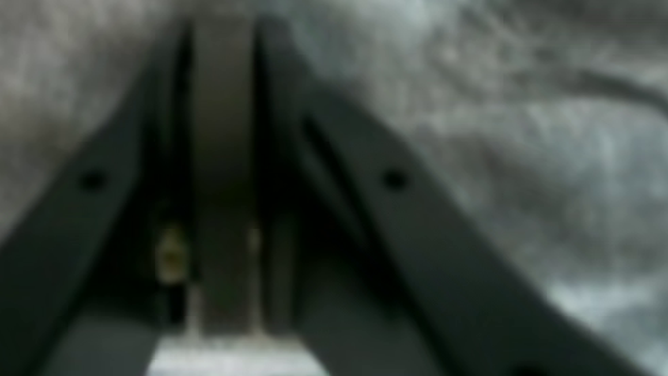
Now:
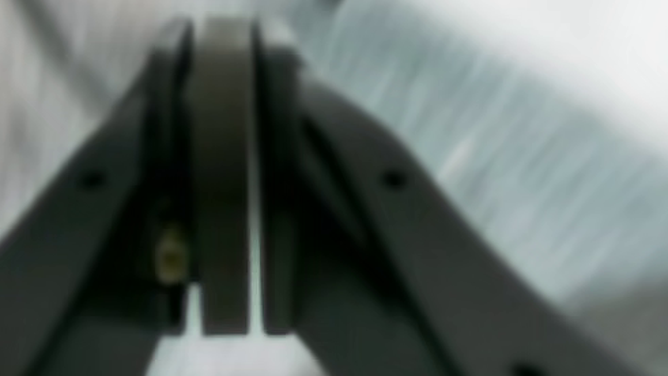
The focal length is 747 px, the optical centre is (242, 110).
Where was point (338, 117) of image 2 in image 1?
on the gripper
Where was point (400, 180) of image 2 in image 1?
on the gripper
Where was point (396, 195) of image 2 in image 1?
on the gripper
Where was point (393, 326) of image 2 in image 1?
on the gripper
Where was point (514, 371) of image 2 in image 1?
on the gripper
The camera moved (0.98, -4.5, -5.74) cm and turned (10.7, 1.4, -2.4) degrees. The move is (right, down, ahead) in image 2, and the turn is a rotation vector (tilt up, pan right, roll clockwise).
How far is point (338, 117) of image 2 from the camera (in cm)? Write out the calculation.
Same point in image 1: it moves with the camera, so can't triangulate
Estimated depth ~ 9.4 cm
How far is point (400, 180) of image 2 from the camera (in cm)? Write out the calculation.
Same point in image 1: it moves with the camera, so can't triangulate
Estimated depth ~ 8.4 cm
